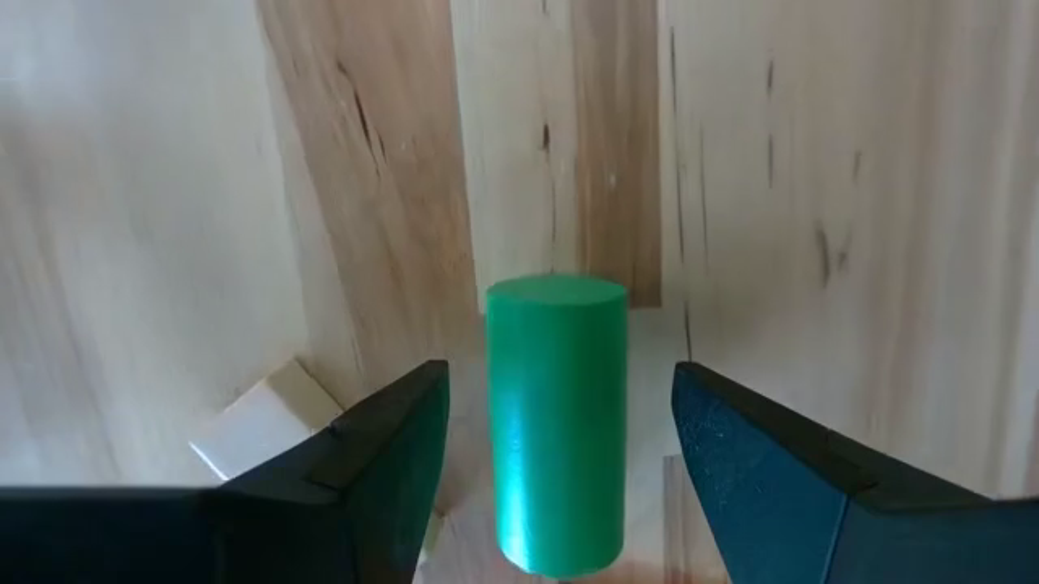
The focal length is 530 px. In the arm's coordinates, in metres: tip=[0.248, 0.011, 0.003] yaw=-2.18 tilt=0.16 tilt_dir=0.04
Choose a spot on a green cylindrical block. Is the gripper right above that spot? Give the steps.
Green cylindrical block: at (557, 315)
Going straight down, the gripper lands at: (571, 388)
Gap right in the image ~ -0.002 m
Gap up in the image ~ 0.017 m
Image right, in the arm's axes = (cos(yaw), sin(yaw)) = (cos(-2.18), sin(-2.18)) = (-0.572, -0.820)
Image up, in the arm's axes = (-sin(yaw), cos(yaw)) = (0.820, -0.572)
Move = gap right * image right + gap up * image up = -0.002 * (-0.572, -0.820) + 0.017 * (0.820, -0.572) = (0.015, -0.008) m
New position = tip + move = (0.248, 0.011) + (0.015, -0.008) = (0.263, 0.003) m
Distance to move = sqrt(0.015**2 + (-0.008)**2) = 0.017 m
Lined up (within 0.02 m)? 0.017 < 0.02, so yes
